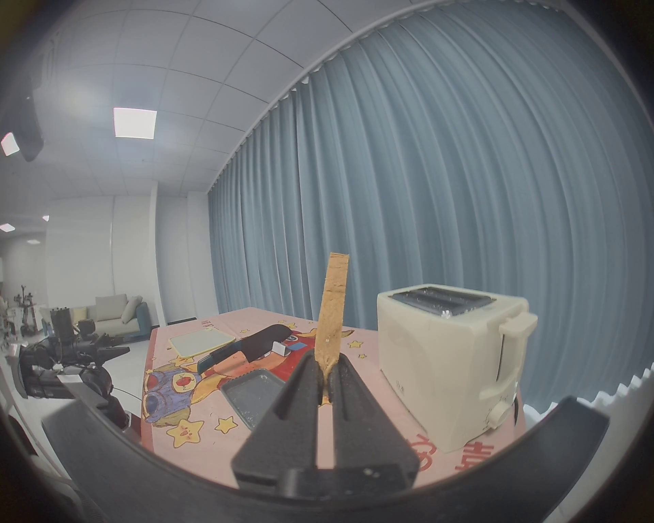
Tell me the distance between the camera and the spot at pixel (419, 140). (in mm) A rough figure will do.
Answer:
The spot at pixel (419, 140) sits 783 mm from the camera.
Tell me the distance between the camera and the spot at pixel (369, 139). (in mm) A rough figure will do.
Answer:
The spot at pixel (369, 139) sits 956 mm from the camera.
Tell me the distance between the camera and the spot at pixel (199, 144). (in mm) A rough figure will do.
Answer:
The spot at pixel (199, 144) sits 1940 mm from the camera.
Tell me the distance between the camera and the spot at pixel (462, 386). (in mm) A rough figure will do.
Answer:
The spot at pixel (462, 386) sits 119 mm from the camera.
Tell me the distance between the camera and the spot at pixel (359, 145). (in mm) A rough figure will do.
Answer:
The spot at pixel (359, 145) sits 1017 mm from the camera.
